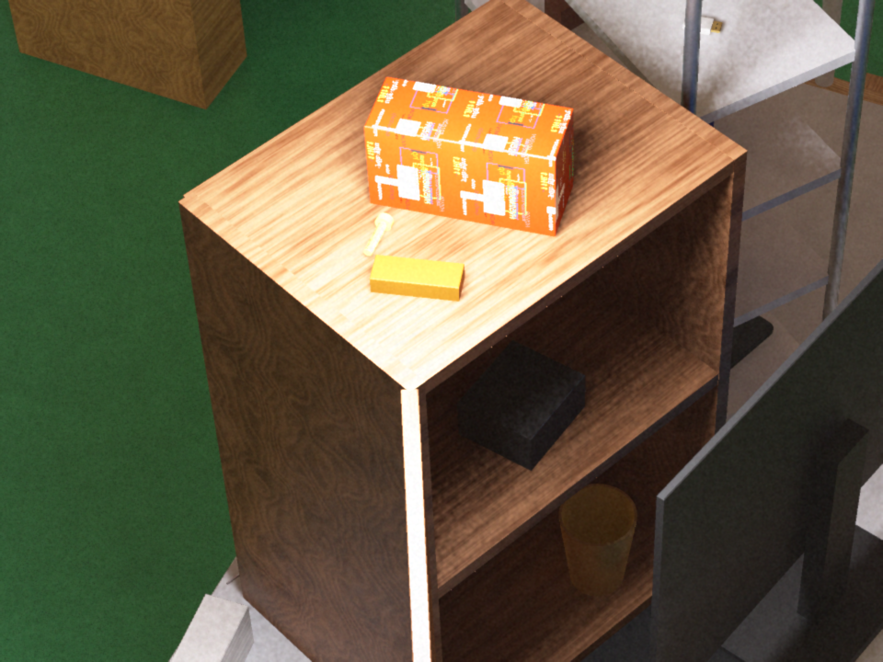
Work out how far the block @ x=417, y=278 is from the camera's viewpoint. Roughly 7.0ft
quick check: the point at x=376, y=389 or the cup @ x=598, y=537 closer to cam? The point at x=376, y=389
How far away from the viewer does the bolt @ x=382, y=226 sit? Roughly 7.1ft
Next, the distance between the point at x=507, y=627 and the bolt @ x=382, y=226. Roughly 2.0ft
